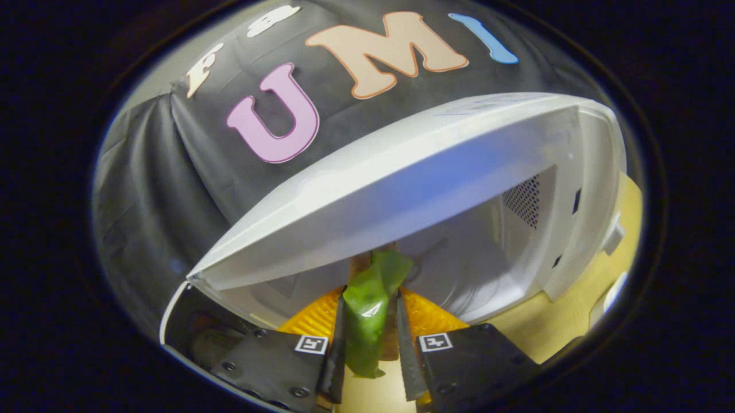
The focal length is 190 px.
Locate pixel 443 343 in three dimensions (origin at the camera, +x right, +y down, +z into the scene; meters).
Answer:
(0.033, 0.064, 0.054)

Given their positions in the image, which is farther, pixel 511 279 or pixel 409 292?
pixel 511 279

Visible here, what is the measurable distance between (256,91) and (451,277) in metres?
0.650

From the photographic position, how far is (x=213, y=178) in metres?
0.477

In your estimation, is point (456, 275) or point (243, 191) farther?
point (243, 191)

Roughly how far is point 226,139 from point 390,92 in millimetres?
510

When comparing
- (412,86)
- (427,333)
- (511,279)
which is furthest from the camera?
(412,86)

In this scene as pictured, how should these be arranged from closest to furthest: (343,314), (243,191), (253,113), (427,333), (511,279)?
(427,333)
(343,314)
(511,279)
(253,113)
(243,191)

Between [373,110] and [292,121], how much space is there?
0.690ft

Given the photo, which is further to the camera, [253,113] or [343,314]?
[253,113]

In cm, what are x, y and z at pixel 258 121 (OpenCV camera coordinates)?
(-30.6, -29.0, 39.0)

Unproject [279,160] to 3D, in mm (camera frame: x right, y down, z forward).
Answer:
(-248, -165, 461)

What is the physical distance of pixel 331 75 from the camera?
32.2 centimetres

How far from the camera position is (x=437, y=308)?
95 millimetres

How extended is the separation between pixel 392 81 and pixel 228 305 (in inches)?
21.31

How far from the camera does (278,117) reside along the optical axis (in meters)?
0.389

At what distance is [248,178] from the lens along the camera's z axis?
0.488 meters

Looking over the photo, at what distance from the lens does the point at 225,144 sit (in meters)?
0.419

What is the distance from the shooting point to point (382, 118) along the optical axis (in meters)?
0.392

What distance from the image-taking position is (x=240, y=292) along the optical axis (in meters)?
0.138

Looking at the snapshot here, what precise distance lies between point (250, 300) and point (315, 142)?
1.388 feet

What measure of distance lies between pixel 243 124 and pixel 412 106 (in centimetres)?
47.5

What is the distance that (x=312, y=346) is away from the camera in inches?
2.19
